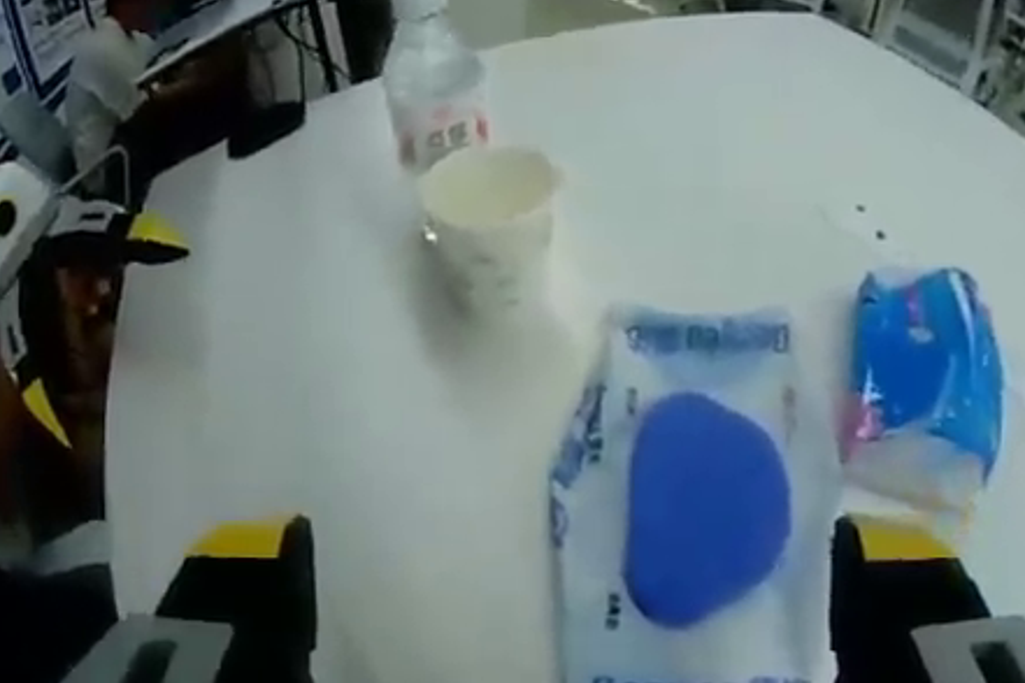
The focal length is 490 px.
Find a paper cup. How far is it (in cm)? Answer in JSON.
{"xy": [489, 193], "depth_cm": 24.0}
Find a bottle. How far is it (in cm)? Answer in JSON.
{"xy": [433, 70], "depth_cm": 23.5}
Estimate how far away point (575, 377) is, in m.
0.262
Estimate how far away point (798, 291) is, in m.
0.302
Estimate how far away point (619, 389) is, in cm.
24.5
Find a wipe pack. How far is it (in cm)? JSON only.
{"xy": [696, 472], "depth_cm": 20.9}
